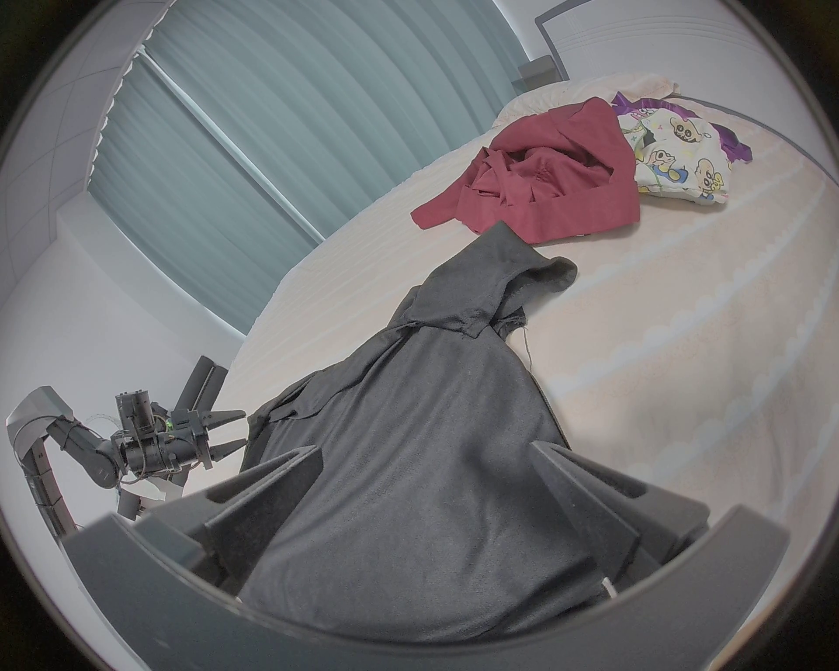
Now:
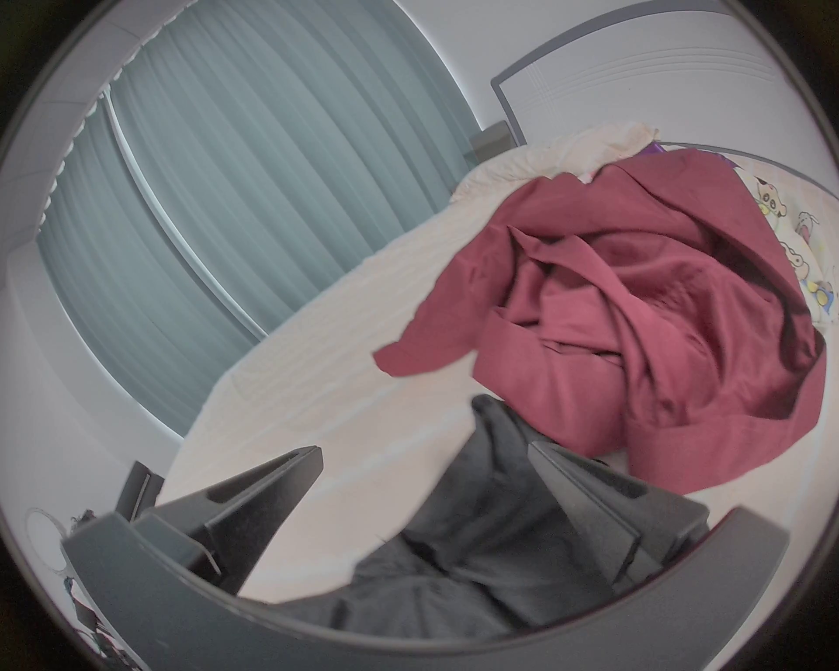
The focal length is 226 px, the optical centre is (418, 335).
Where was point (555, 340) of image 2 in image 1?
[478, 190]
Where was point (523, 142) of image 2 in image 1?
[565, 76]
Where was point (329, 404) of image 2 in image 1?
[384, 249]
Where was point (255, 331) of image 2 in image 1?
[316, 237]
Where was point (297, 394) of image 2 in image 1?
[362, 253]
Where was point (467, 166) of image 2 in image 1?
[515, 93]
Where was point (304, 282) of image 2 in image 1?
[360, 195]
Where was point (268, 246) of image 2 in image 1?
[327, 164]
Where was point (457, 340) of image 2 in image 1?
[452, 203]
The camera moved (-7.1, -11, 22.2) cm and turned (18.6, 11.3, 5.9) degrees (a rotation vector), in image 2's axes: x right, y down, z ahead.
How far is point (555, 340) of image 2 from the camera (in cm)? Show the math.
In image 1: (478, 190)
Lens distortion: too large to triangulate
Depth ≈ 11.5 cm
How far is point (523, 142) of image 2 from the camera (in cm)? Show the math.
In image 1: (565, 76)
Lens distortion: too large to triangulate
Depth ≈ 81.0 cm
